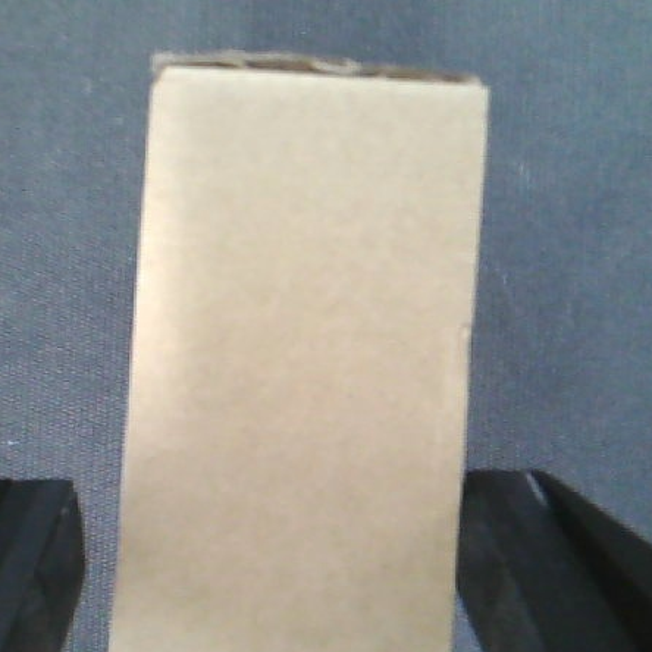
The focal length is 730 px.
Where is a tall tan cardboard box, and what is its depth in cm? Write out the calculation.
Position in the image: (297, 425)
Endpoints: (132, 375), (466, 397)
Size in pixels = √((466 − 132)² + (397 − 375)²) = 335 px
Physical size ≈ 5.1 cm
Depth = focal length × physical size / size in pixels = 730 × 5.1 / 335 = 11.1 cm
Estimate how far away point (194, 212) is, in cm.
11.1
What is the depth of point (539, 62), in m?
0.26
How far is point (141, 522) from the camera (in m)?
0.10
